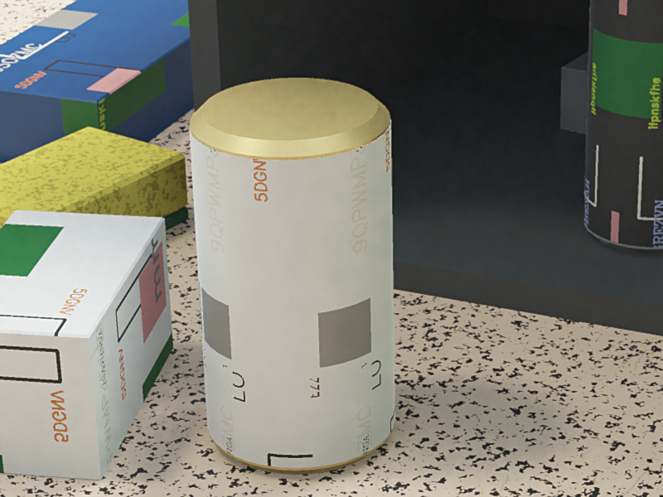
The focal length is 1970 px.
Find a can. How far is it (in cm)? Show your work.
Location: (295, 272)
Edge pixels: (289, 78), (296, 474)
Apparent size = √((296 − 289)² + (474 − 78)²) = 396 px
Real size ≈ 13.4 cm
Depth = focal length × real size ÷ apparent size = 1970 × 13.4 ÷ 396 = 66.7 cm
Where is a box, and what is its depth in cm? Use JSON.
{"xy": [78, 336], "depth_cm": 64.8}
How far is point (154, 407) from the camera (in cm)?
71.6
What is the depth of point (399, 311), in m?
0.781
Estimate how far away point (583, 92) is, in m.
0.906
